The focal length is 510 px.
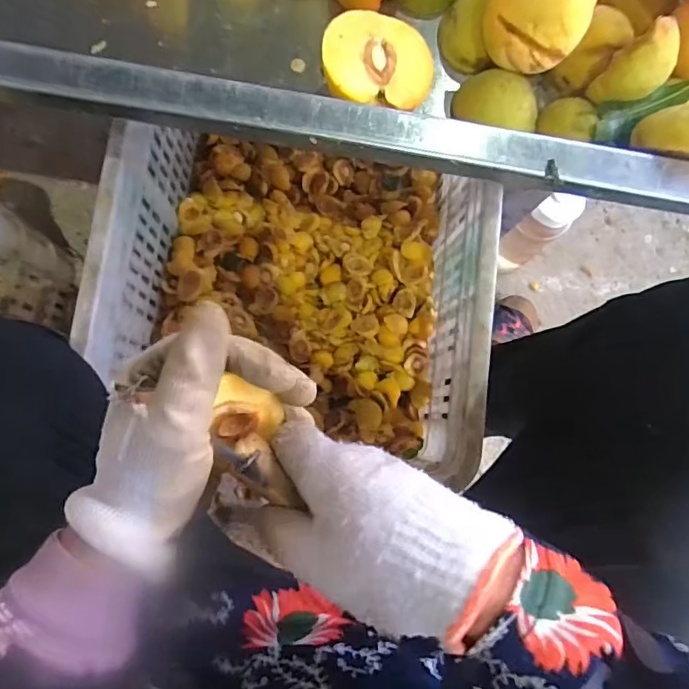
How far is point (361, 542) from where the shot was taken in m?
0.22

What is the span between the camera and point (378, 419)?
594 mm

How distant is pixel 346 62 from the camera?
0.33 metres

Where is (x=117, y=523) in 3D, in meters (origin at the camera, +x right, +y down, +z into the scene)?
(-0.105, 0.083, 0.237)

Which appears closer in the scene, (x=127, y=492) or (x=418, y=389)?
(x=127, y=492)

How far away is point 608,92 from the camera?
34.6cm

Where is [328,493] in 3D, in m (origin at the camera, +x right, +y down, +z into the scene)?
(-0.007, 0.067, 0.230)

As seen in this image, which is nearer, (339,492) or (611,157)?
(339,492)

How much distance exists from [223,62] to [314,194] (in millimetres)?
377

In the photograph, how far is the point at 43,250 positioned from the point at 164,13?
0.42 metres

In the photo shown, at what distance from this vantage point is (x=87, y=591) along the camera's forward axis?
0.24 meters

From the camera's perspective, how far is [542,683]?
0.20m

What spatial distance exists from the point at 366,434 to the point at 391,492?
0.38 meters

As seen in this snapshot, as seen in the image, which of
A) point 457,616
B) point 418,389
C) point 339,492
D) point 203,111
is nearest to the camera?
point 457,616

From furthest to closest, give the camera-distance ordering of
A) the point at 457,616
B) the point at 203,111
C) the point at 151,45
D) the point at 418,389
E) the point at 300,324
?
the point at 300,324 > the point at 418,389 > the point at 151,45 > the point at 203,111 > the point at 457,616

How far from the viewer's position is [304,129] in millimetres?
306

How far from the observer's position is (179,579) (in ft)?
1.06

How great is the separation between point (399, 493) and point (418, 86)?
0.860 ft

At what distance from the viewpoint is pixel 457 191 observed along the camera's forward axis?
24.16 inches

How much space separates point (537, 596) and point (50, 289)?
0.70 metres

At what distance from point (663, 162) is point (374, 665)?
34.9 centimetres

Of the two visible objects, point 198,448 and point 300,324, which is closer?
point 198,448

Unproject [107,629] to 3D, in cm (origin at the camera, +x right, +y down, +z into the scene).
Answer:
(-11.2, 13.5, 24.2)
